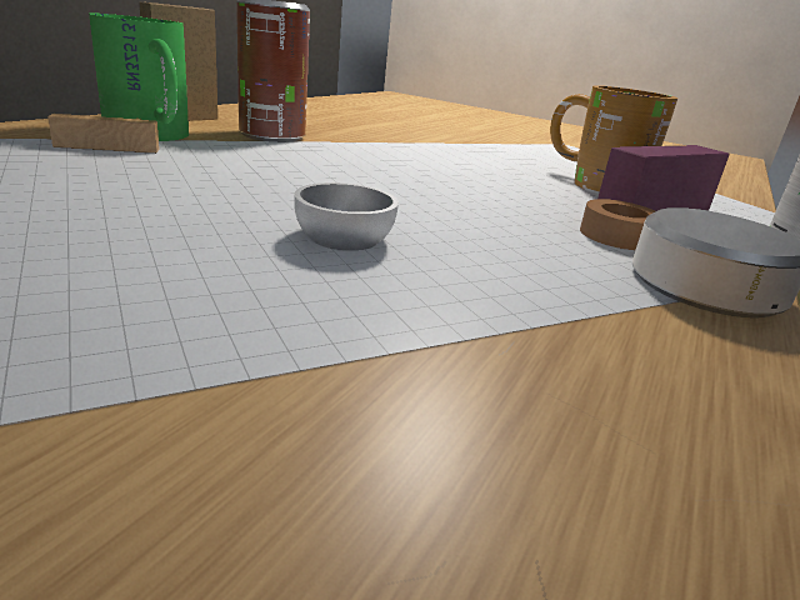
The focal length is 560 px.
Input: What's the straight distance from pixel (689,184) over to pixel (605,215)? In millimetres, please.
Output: About 123 mm.
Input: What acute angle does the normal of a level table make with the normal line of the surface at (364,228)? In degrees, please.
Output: About 81°.
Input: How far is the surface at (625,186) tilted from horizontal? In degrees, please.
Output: About 90°.
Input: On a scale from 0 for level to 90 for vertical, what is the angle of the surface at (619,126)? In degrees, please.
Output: About 88°.
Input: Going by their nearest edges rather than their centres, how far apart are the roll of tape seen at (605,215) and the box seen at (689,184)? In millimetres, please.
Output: About 4 mm.
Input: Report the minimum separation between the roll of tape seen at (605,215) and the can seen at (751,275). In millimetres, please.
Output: About 12 mm.
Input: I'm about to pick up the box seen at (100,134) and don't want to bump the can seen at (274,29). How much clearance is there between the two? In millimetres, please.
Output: About 99 mm.
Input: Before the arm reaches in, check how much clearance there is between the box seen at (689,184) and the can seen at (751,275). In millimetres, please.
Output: About 61 mm.
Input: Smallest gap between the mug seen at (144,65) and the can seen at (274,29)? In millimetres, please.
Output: About 47 mm.
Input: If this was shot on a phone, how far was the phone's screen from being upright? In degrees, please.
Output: About 26°.
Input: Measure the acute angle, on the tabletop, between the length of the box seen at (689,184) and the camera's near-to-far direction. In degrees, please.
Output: About 53°.
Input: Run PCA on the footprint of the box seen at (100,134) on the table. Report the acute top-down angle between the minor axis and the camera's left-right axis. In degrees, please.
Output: About 75°.
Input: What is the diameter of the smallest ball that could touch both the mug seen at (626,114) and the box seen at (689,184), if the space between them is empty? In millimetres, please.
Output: About 19 mm.
